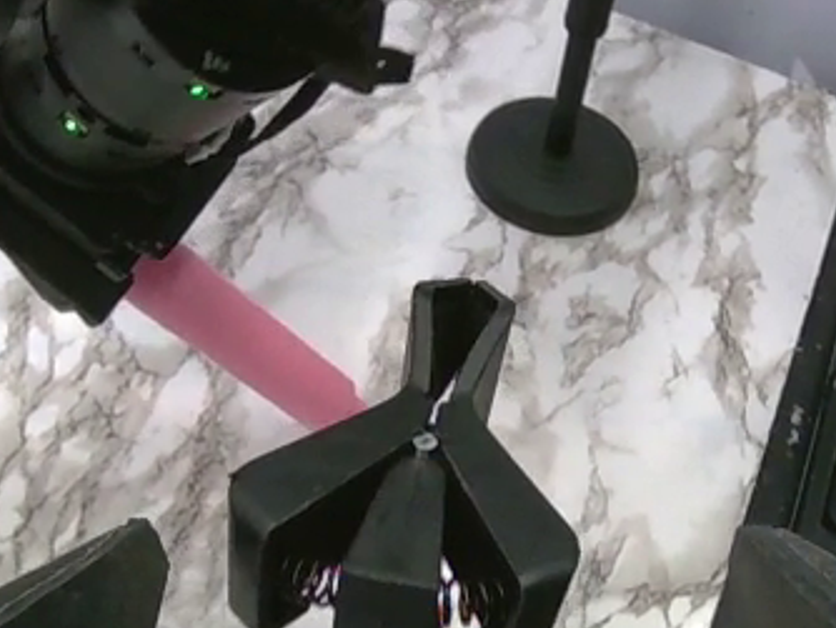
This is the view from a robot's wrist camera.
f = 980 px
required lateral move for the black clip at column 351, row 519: left
